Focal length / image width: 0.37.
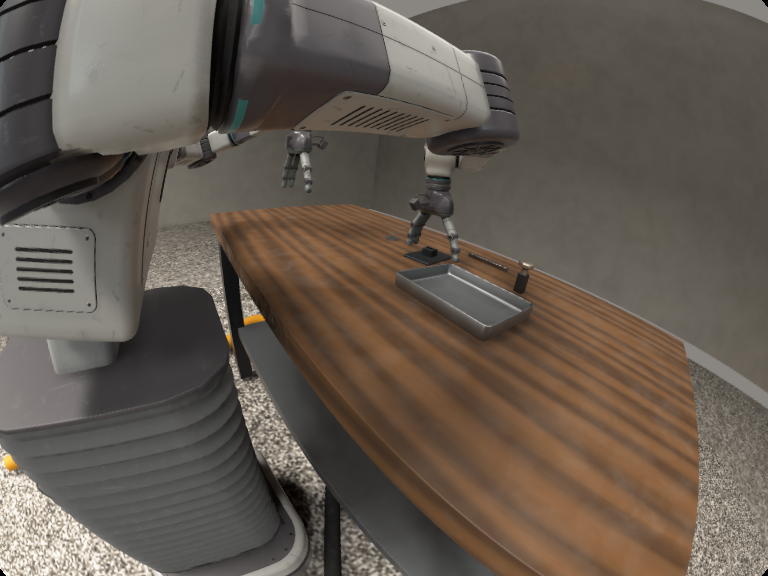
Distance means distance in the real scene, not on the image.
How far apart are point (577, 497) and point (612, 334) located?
41.9cm

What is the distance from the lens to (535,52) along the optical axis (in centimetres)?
287.5

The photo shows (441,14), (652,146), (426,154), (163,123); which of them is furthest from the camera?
(441,14)

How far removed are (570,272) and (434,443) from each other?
13.604ft

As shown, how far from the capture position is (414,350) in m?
0.364

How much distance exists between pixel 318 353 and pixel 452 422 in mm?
175

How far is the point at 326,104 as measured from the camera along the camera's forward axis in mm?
126

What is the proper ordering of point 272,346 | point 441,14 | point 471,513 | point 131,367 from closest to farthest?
point 471,513 < point 131,367 < point 272,346 < point 441,14

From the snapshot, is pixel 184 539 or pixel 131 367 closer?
pixel 131 367

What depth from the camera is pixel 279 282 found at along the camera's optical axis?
0.502 m

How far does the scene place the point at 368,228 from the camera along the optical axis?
0.969 meters

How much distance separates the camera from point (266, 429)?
1086 mm

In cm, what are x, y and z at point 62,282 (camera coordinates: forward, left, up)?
(12.0, 24.9, 0.4)

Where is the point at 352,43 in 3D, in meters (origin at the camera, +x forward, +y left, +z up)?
(0.101, 0.015, 0.117)

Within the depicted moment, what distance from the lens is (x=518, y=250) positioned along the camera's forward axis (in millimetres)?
4059

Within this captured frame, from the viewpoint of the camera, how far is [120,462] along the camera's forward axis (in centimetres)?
20.5

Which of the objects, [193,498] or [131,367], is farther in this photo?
[193,498]

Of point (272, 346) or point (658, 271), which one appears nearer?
point (272, 346)

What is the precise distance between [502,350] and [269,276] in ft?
1.409

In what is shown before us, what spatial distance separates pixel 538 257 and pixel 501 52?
3454mm

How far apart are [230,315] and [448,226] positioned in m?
1.017

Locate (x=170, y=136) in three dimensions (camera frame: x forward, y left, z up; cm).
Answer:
(7.4, 7.8, 5.5)

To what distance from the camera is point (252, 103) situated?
0.095m
